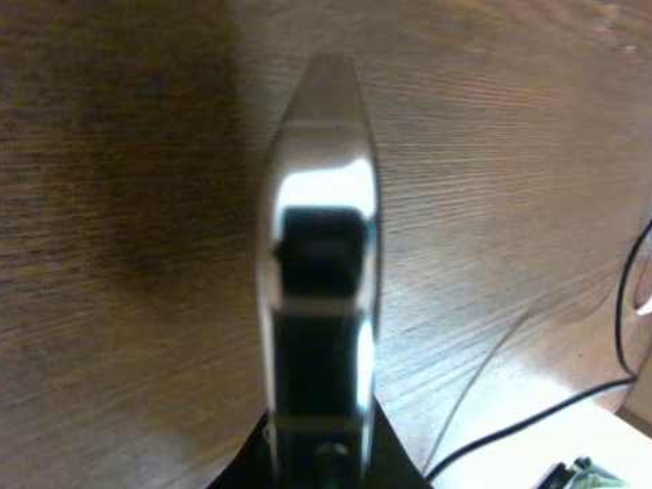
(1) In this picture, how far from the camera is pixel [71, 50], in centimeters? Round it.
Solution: 7 centimeters
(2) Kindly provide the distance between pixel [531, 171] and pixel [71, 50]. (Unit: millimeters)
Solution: 181 millimeters
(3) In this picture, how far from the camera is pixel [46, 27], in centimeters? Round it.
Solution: 7 centimeters
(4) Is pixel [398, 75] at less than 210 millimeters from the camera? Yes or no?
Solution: yes
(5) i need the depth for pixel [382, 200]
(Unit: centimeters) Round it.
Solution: 14 centimeters
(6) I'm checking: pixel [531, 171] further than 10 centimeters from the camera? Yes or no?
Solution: yes
